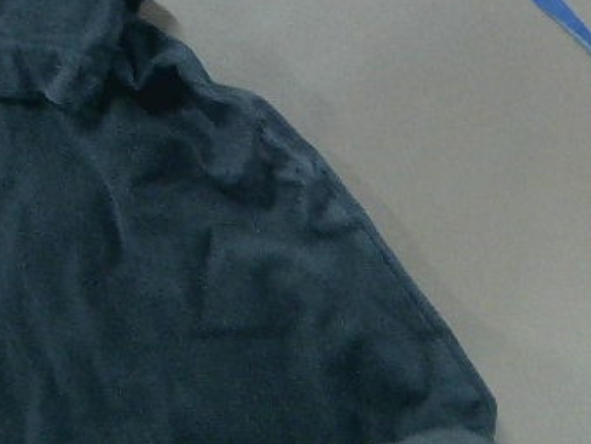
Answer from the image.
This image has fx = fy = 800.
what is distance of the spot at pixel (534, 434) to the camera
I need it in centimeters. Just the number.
33.7
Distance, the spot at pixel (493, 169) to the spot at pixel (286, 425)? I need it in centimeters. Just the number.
13.5
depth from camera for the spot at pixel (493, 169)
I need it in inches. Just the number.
13.2
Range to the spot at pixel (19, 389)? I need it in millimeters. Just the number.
333
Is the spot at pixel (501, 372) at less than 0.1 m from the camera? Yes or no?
no
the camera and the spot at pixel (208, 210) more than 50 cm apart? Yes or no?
no
